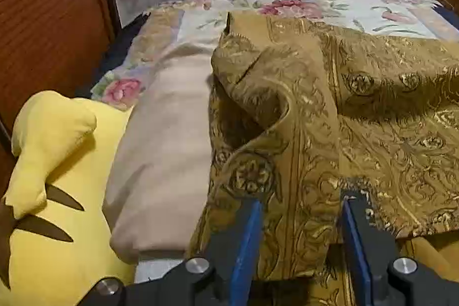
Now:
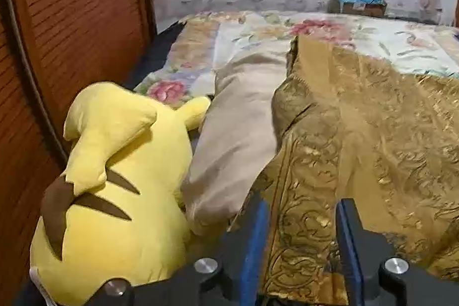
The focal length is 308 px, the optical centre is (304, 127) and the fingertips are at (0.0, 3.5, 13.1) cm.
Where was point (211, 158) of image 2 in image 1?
[123, 177]
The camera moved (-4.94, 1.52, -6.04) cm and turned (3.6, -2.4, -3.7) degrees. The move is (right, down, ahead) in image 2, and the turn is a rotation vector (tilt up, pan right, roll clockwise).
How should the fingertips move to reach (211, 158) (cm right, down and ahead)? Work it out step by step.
In image 1: (123, 177)
Lens distortion: too large to triangulate
Estimated depth ~ 27.0 cm
Right of the camera ~ -8.4 cm
Down from the camera ~ 2.8 cm
Offset = (right, down, depth) - fingertips = (-8.4, 2.8, 27.0) - (0.0, 3.5, 13.1) = (-8.4, -0.7, 13.9) cm
Between the fingers? no
